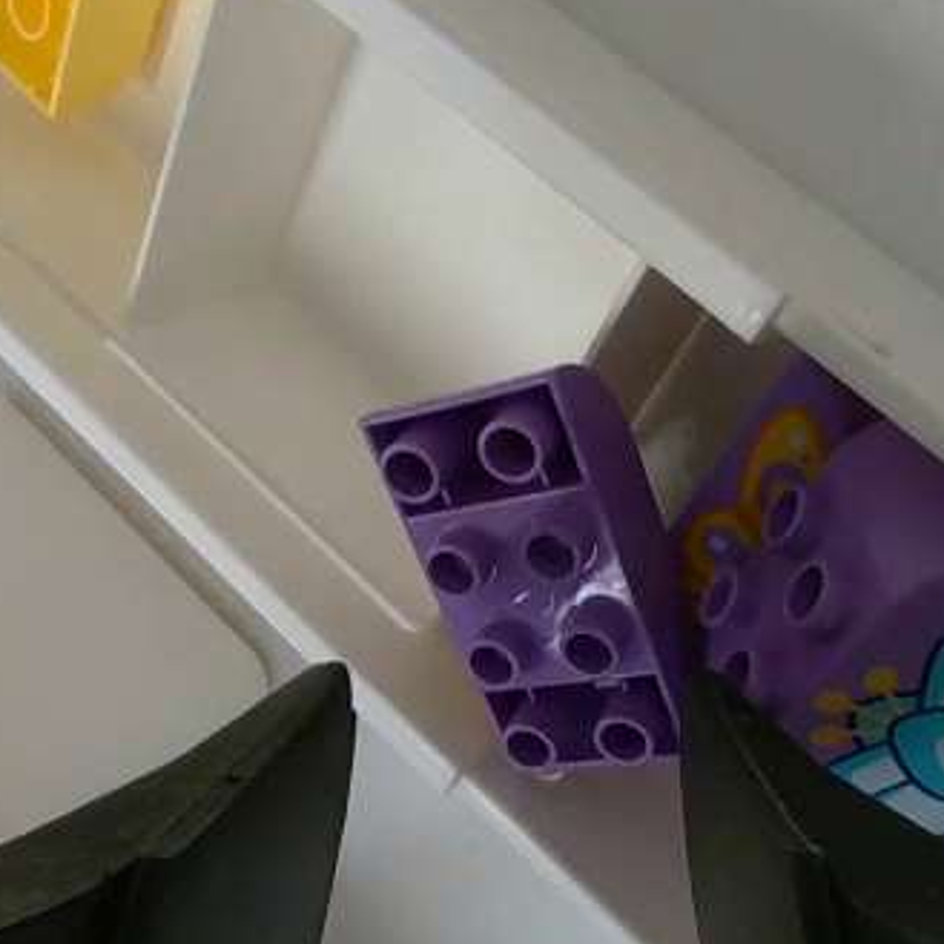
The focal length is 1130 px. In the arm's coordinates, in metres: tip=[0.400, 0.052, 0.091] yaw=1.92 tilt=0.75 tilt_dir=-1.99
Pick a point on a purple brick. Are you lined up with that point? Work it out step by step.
Purple brick: pixel (515, 480)
Going straight down, the gripper lands at: (556, 665)
Offset right in the picture ≈ -0.005 m
Offset up in the picture ≈ 0.027 m
Picture right, in the arm's axes = (cos(yaw), sin(yaw)) = (cos(1.92), sin(1.92)) = (-0.342, 0.940)
Picture up, in the arm's axes = (-sin(yaw), cos(yaw)) = (-0.940, -0.342)
Move = offset right × picture right + offset up × picture up = -0.005 × (-0.342, 0.940) + 0.027 × (-0.940, -0.342) = (-0.024, -0.014) m
New position = tip + move = (0.400, 0.052) + (-0.024, -0.014) = (0.376, 0.038) m
Length of the move = √((-0.024)² + (-0.014)²) = 0.028 m
Lined up (within 0.02 m)? 0.028 ≥ 0.02, so no
